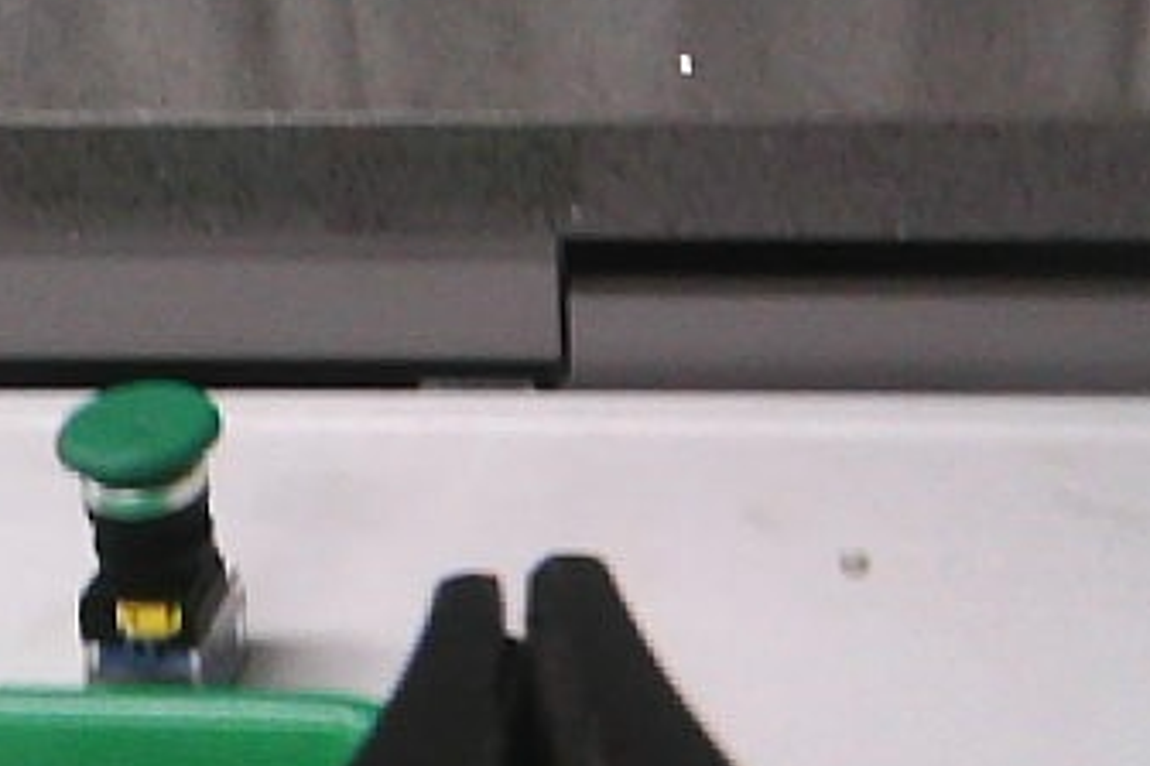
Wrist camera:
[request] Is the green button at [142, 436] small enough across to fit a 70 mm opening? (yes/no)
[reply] Yes.
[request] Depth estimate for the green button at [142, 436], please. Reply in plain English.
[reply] About 389 mm from the camera.
